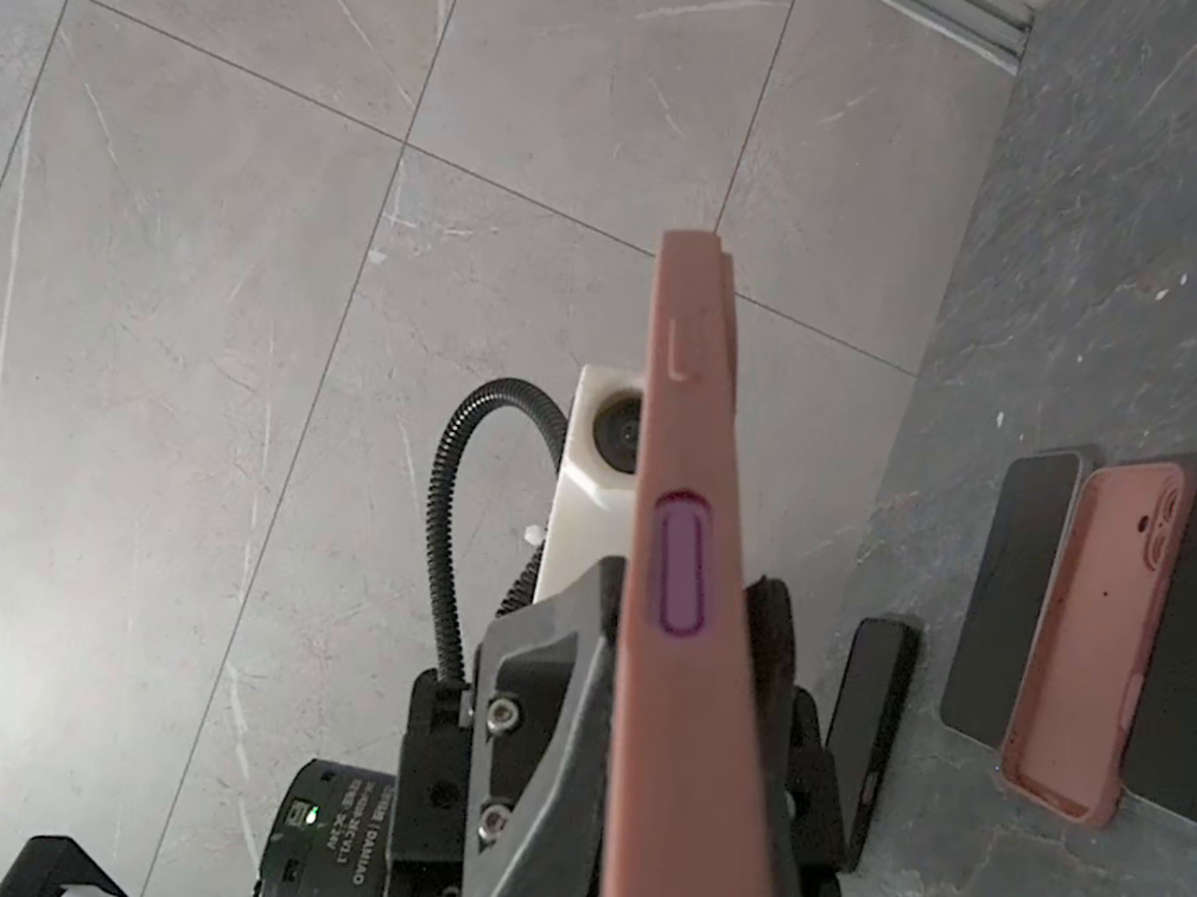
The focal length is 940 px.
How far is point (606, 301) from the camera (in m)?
0.767
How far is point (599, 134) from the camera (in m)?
0.760
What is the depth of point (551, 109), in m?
0.753
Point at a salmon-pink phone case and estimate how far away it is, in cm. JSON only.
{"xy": [1091, 646], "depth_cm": 42.6}
